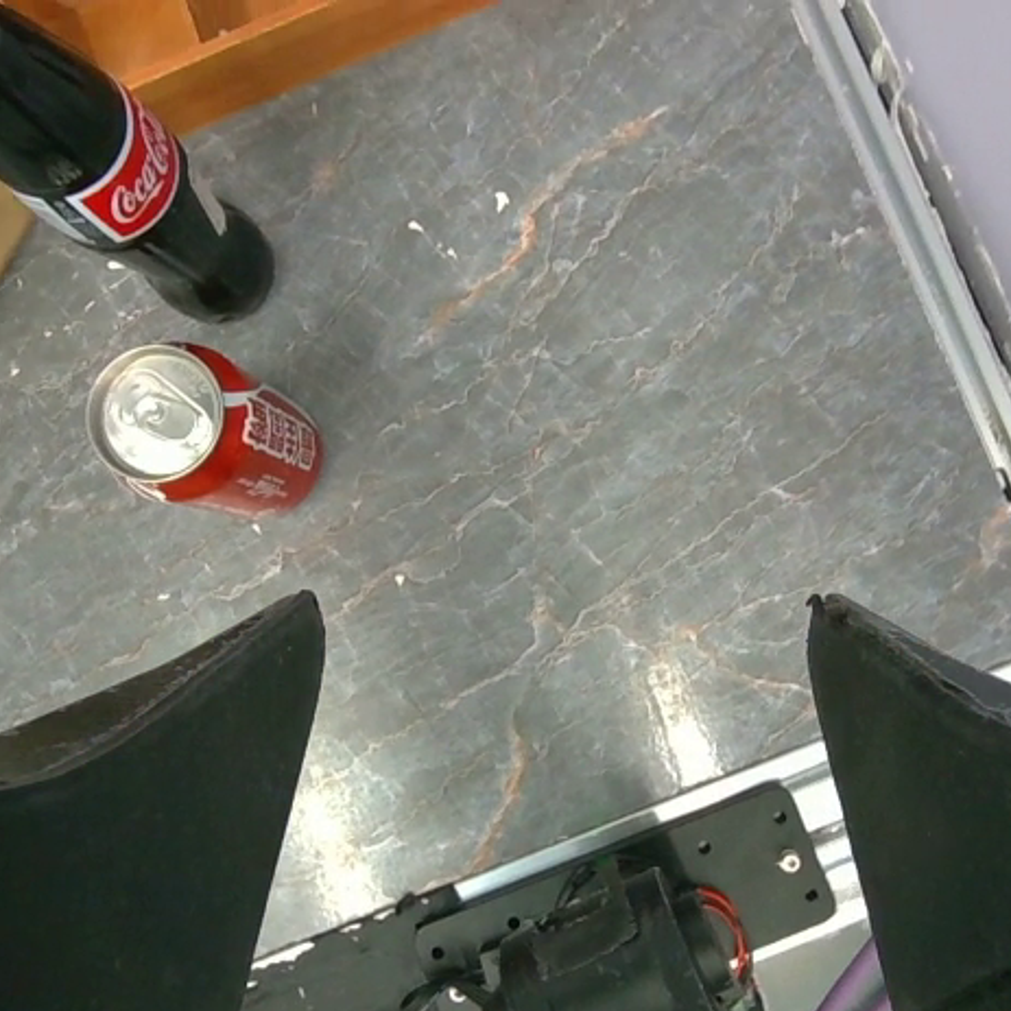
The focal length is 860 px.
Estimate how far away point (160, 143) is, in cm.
32.4
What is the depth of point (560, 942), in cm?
30.4
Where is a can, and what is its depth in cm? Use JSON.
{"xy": [186, 426], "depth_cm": 32.5}
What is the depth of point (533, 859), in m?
0.425
